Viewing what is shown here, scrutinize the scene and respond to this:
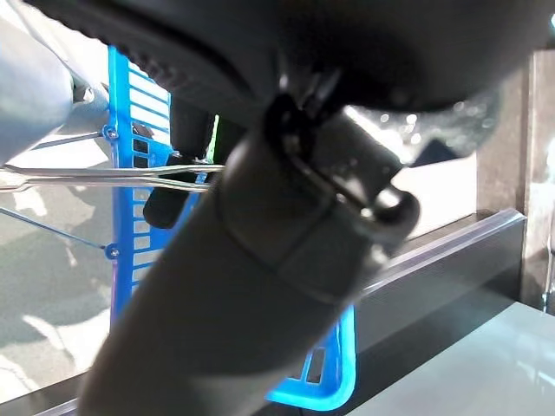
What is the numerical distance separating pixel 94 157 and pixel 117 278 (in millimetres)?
341

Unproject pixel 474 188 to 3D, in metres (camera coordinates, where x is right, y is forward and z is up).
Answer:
(0.673, 0.892, 0.111)

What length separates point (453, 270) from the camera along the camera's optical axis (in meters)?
0.680

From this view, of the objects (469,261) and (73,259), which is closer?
(73,259)

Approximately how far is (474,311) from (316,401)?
749mm

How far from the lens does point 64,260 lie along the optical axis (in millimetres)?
454

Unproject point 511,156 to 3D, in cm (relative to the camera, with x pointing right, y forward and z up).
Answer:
(70.0, 77.6, 19.4)

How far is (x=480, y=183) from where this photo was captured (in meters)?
0.873

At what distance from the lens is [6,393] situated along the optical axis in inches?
17.41

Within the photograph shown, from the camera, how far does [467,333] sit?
772 mm

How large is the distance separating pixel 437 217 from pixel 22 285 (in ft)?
3.360

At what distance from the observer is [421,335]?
680mm

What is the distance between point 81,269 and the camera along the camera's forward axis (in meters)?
0.465

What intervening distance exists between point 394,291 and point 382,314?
0.188ft

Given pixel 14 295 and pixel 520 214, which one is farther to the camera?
pixel 520 214

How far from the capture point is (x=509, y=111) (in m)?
0.743

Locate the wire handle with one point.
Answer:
(103, 176)
